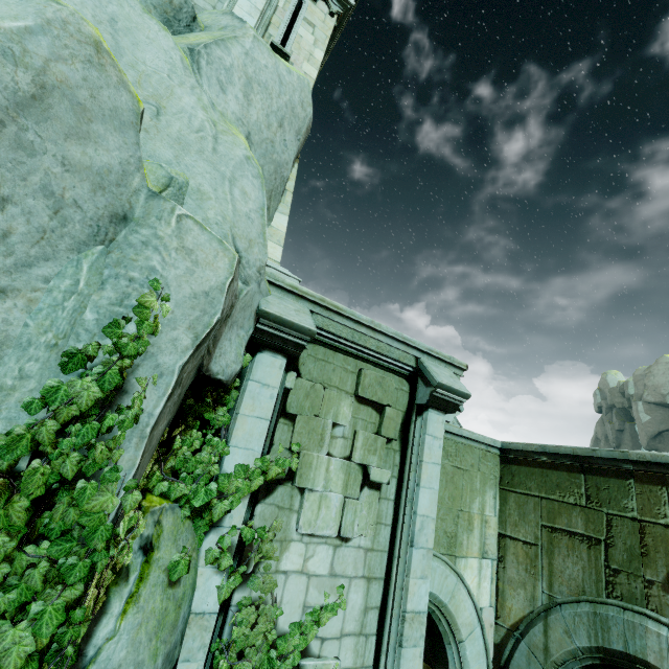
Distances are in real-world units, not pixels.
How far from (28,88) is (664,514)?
30.8 feet

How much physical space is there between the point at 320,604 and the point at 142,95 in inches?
284

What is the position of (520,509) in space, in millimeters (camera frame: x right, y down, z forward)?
(4108, 3877, 7406)

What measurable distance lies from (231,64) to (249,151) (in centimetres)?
150

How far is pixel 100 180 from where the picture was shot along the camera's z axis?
8.87 feet

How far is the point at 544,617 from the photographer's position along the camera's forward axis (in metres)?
6.27

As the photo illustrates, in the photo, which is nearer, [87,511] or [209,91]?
[87,511]

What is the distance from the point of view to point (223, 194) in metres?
4.29

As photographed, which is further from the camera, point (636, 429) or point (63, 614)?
point (636, 429)

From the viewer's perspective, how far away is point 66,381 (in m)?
2.47

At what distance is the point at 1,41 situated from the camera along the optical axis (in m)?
2.08

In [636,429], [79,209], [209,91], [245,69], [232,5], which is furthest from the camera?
[636,429]

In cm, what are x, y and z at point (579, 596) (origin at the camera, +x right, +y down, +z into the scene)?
(437, 467, 596)

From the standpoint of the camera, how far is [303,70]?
7.90 metres

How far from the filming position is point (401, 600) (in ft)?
17.7

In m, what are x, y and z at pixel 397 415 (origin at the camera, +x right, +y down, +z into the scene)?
(1.20, 1.53, 6.33)

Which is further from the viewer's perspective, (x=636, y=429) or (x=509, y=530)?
(x=636, y=429)

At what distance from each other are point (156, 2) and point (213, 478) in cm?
704

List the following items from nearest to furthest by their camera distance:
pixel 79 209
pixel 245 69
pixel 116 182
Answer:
1. pixel 79 209
2. pixel 116 182
3. pixel 245 69

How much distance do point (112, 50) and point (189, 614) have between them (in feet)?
21.2

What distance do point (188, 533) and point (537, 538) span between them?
6912mm

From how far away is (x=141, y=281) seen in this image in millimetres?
2785

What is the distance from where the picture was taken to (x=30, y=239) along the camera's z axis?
2.36 meters
